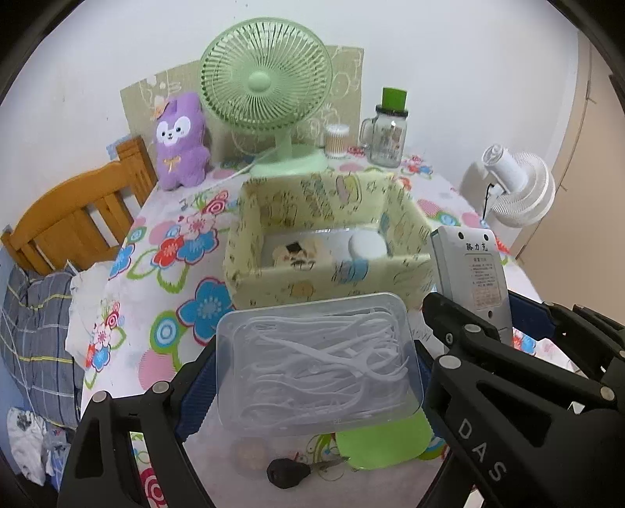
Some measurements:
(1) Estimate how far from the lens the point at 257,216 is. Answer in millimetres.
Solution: 292 millimetres
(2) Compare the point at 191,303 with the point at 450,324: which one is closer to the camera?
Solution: the point at 450,324
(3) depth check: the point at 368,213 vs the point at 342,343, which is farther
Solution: the point at 368,213
